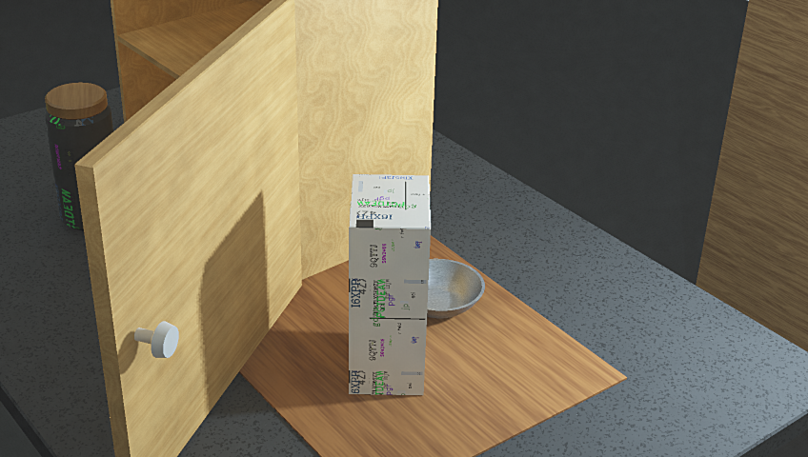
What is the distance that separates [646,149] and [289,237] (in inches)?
92.15

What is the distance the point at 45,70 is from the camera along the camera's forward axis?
145.74 inches

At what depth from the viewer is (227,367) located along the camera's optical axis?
1075mm

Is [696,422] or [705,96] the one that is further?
[705,96]

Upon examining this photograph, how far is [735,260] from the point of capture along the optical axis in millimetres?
2487

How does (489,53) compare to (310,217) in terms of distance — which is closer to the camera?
(310,217)

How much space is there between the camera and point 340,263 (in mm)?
1263

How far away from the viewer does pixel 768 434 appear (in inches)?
41.46

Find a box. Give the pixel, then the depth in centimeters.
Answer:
(388,284), 101.7 centimeters

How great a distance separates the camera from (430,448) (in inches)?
40.29

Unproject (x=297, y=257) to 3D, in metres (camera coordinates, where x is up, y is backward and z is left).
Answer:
(-0.029, -1.198, 0.107)

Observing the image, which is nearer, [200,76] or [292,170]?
[200,76]

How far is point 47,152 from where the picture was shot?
57.41 inches

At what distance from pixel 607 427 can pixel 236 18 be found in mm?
672

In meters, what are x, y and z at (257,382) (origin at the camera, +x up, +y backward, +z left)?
(-0.141, -1.093, 0.134)

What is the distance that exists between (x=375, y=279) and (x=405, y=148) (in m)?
0.270

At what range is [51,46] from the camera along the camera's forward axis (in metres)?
3.863

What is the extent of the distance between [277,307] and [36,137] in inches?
19.74
